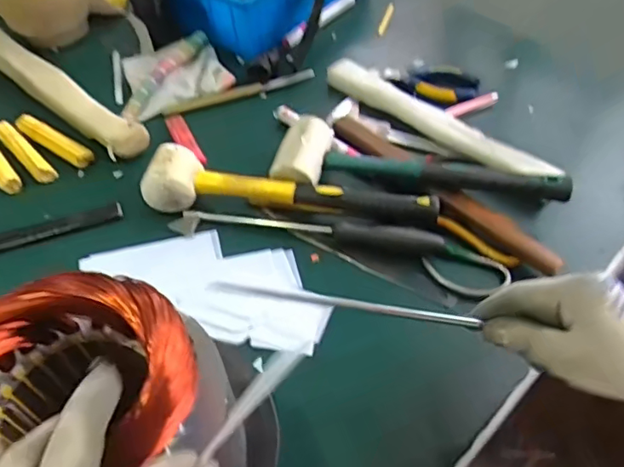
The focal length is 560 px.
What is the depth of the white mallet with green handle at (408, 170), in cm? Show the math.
Edges: (277, 120), (573, 191)
True span ≈ 30.2 cm
Span in pixels = √((573 - 277)² + (191 - 120)²) = 304 px
Distance = focal length · true span / span in pixels = 560 · 30.2 / 304 = 55.6 cm
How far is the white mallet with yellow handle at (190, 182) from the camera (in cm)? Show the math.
Edges: (140, 184), (436, 197)
True span ≈ 28.9 cm
Span in pixels = √((436 - 140)² + (197 - 184)²) = 296 px
Distance = focal length · true span / span in pixels = 560 · 28.9 / 296 = 54.7 cm
